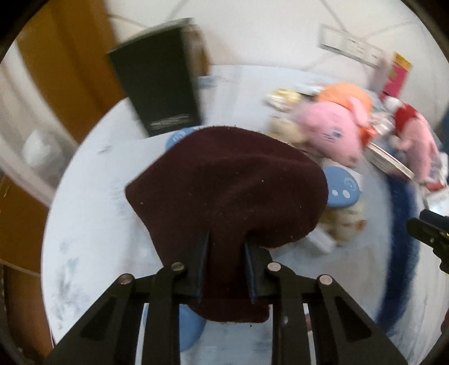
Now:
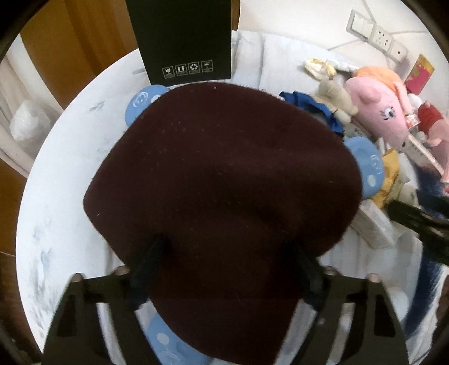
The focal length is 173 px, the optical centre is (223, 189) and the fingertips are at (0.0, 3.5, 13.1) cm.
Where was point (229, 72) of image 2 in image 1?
[200, 120]
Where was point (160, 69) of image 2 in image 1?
[150, 123]
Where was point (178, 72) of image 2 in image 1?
[164, 124]
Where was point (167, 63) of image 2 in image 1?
[155, 119]
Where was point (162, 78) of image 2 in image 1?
[153, 130]
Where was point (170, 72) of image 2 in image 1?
[158, 125]
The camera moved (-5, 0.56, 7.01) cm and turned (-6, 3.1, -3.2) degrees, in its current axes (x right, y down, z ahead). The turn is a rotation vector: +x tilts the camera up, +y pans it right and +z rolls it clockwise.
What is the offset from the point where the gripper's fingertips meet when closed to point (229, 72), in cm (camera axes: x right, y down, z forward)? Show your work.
Match in image 1: (200, 120)
Lens distortion: too large to triangulate
Estimated depth ~ 19.4 cm
Right of the camera ~ 0.8 cm
Down from the camera ~ -15.8 cm
From the fingertips = (right, down, depth) - fingertips = (0.8, -15.8, 19.4) - (0.0, 3.5, 13.1) = (0.8, -19.3, 6.3) cm
Between the fingers? no
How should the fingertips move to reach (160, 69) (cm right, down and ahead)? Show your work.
Match in image 1: (150, 123)
Lens distortion: too large to triangulate
Estimated depth ~ 17.1 cm
Right of the camera ~ -8.0 cm
Down from the camera ~ -15.4 cm
From the fingertips = (right, down, depth) - fingertips = (-8.0, -15.4, 17.1) - (0.0, 3.5, 13.1) = (-8.0, -18.9, 4.0) cm
Between the fingers? no
